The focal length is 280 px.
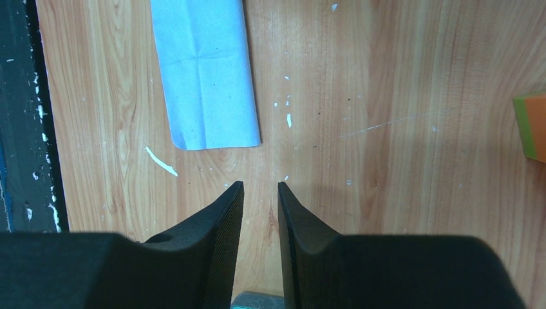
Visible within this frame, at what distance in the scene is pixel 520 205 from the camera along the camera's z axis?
0.149 meters

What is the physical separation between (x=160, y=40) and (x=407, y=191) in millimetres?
191

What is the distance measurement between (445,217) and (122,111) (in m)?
0.237

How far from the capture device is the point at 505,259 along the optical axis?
15.6 centimetres

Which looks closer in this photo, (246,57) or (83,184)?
(246,57)

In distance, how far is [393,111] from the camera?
0.522 feet

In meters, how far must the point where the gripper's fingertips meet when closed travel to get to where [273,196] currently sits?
0.044

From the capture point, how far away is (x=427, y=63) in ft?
0.490

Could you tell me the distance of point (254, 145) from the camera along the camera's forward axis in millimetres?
185

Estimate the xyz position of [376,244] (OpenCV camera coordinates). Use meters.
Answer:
(0.013, 0.011, 0.033)

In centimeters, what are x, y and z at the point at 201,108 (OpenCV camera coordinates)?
(-4.9, -3.1, 19.4)

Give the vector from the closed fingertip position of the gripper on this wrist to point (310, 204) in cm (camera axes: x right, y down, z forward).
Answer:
(3.3, 1.5, 3.5)

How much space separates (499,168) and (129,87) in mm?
247

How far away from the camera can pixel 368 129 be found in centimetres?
16.5

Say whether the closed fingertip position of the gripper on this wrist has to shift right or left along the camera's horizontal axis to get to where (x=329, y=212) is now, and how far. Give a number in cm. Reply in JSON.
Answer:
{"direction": "right", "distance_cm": 4.4}

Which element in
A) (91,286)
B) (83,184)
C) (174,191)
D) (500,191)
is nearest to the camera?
(91,286)

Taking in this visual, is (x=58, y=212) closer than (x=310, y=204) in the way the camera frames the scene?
No

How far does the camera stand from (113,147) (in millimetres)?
226

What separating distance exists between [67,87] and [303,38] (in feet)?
0.655

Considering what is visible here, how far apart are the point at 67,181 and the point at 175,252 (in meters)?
0.264

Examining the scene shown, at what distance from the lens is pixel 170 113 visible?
200mm

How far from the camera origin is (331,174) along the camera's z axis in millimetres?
177

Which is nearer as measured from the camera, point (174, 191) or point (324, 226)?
point (324, 226)

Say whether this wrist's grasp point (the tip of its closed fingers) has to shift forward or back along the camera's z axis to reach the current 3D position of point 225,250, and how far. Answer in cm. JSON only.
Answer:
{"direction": "back", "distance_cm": 5.5}

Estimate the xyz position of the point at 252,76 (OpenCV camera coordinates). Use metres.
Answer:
(-0.012, -0.050, 0.180)

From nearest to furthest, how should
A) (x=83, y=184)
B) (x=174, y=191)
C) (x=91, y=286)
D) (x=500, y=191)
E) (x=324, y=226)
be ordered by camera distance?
1. (x=91, y=286)
2. (x=324, y=226)
3. (x=500, y=191)
4. (x=174, y=191)
5. (x=83, y=184)

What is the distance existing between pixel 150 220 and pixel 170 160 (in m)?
0.058
